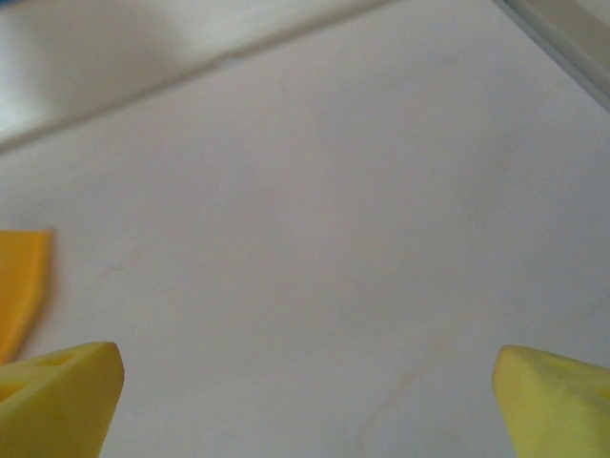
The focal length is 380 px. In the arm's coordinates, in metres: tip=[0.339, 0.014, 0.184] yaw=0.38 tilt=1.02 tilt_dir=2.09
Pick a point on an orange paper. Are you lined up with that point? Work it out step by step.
Orange paper: pixel (21, 287)
Spot straight below the gripper: (367, 417)
Error right in the picture ≈ -0.309 m
Error up in the picture ≈ 0.110 m
Picture right, in the arm's axes = (cos(yaw), sin(yaw)) = (cos(0.38), sin(0.38)) = (0.929, 0.371)
Picture up, in the arm's axes = (-sin(yaw), cos(yaw)) = (-0.371, 0.929)
Move = error right × picture right + error up × picture up = -0.309 × (0.929, 0.371) + 0.110 × (-0.371, 0.929) = (-0.328, -0.012) m
New position = tip + move = (0.339, 0.014) + (-0.328, -0.012) = (0.011, 0.002) m
Distance to move = √((-0.328)² + (-0.012)²) = 0.328 m
Lined up (within 0.02 m)? 0.328 ≥ 0.02, so no
